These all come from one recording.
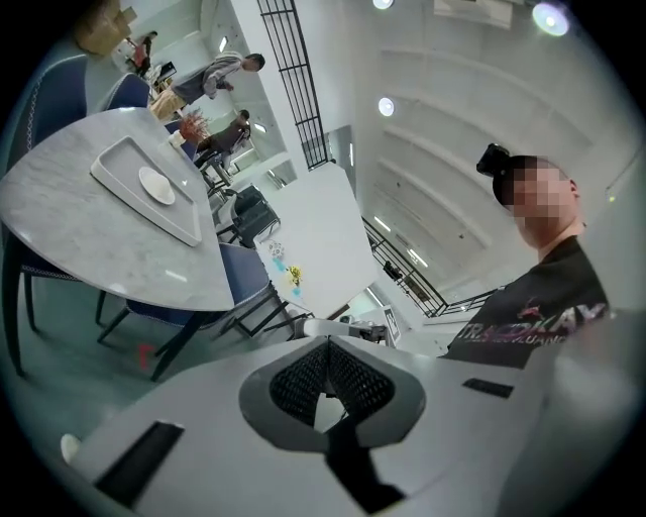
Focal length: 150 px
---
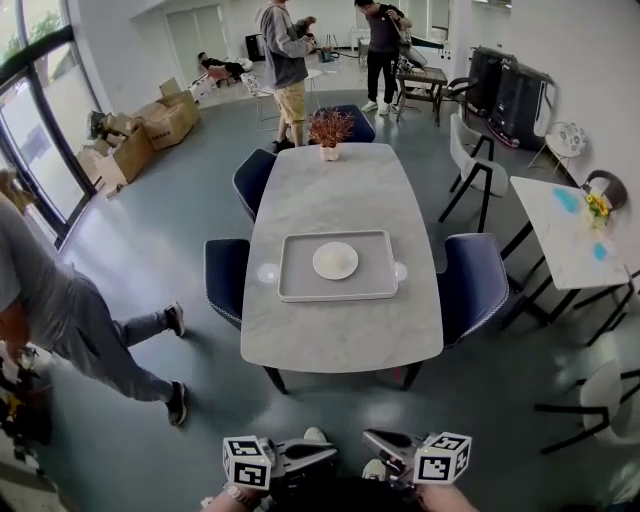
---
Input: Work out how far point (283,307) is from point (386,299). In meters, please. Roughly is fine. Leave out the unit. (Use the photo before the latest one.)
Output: 2.9
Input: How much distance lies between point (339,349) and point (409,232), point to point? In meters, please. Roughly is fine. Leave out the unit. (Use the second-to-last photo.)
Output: 6.5
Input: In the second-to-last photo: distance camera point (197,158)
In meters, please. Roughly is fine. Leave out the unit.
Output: 1.8
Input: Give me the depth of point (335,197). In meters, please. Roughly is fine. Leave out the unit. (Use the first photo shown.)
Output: 3.8
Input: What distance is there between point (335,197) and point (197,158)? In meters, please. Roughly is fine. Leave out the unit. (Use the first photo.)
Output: 3.1
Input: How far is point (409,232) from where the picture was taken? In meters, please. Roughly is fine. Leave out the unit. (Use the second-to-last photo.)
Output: 5.6
